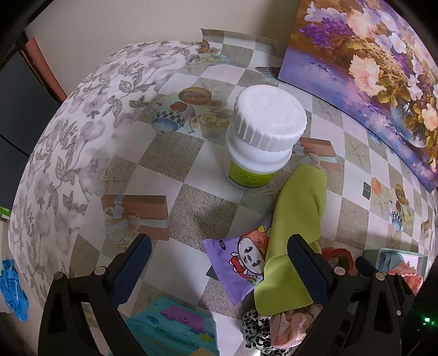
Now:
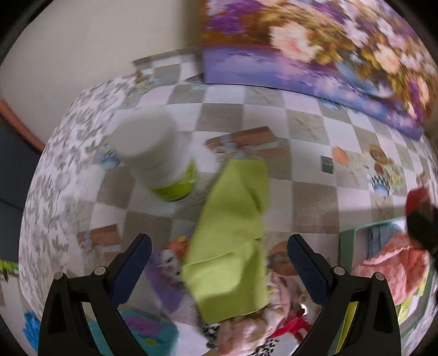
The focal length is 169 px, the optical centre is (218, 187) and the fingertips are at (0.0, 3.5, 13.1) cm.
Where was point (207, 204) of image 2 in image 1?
[281, 199]
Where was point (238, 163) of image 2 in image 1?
[308, 168]
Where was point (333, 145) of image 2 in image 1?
[373, 175]
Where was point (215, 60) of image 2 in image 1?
[295, 62]
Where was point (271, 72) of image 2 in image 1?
[338, 93]
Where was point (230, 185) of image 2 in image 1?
[299, 187]
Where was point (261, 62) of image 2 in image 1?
[334, 81]
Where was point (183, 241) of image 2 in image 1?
[263, 232]
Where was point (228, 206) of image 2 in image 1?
[298, 206]
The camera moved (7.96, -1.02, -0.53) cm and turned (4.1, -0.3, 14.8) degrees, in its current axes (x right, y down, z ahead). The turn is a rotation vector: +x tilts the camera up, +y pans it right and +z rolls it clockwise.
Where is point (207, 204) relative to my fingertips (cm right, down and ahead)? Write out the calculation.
In image 1: (281, 199)
Lens distortion: small
Without the rotation = (281, 199) rotated by (-4.1, 0.3, -14.8) degrees = (285, 194)
Parallax in x = 285 - 207 = 78 px
Pixels from centre = 285 - 218 = 67 px
Depth = (focal length * move right - pixels from centre * move ahead) / parallax = (169 * 7.96 - 67 * (-0.53)) / 78 = (1345.24 - (-35.51)) / 78 = 1380.75 / 78 = 17.7 cm
Right of the camera = (x - centre x) * depth / focal length = (207 - 218) * 17.7 / 169 = -1.2 cm
Down from the camera = (y - centre y) * depth / focal length = (204 - 187) * 17.7 / 169 = 1.8 cm
Offset = (right, down, depth) - fingertips = (-1.2, 1.8, 17.7) - (0.0, 3.5, 13.1) = (-1.2, -1.7, 4.6) cm
Would the fingertips close on that exact spot? no
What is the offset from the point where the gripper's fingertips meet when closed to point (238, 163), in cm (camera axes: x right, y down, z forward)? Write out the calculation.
In image 1: (308, 168)
Lens distortion: too large to triangulate
Estimated depth: about 19.4 cm
Right of the camera = (x - centre x) * depth / focal length = (238 - 218) * 19.4 / 169 = 2.3 cm
Down from the camera = (y - centre y) * depth / focal length = (163 - 187) * 19.4 / 169 = -2.8 cm
Offset = (right, down, depth) - fingertips = (2.3, -2.8, 19.4) - (0.0, 3.5, 13.1) = (2.3, -6.3, 6.3) cm
Would the fingertips close on that exact spot? no
